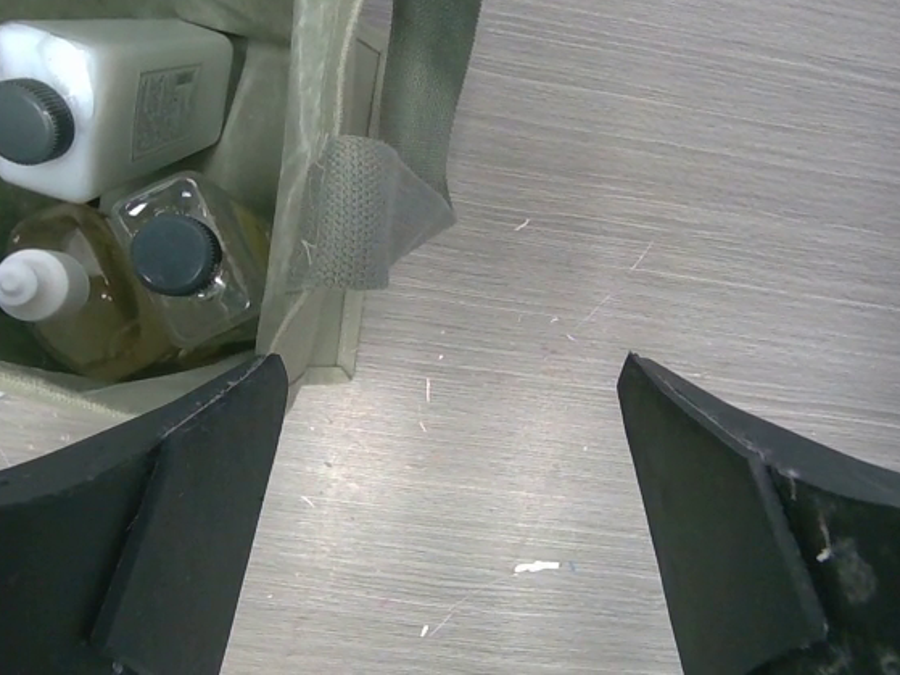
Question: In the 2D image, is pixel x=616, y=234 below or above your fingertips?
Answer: In the 2D image, pixel x=616, y=234 is above the fingertips.

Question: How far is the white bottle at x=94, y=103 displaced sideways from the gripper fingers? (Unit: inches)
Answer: Should be 6.4 in left.

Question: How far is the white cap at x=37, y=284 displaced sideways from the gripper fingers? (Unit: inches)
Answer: Should be 6.6 in left.

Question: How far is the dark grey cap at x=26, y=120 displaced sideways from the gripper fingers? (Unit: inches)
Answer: Should be 7.1 in left.

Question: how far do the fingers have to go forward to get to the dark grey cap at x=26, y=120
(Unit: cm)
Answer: Roughly 14.5 cm ahead of the tips.

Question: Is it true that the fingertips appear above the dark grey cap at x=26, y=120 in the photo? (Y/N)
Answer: N.

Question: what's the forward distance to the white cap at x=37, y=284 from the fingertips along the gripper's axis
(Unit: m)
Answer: Something like 0.083 m.

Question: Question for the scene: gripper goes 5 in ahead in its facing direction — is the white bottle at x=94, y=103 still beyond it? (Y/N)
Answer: Y

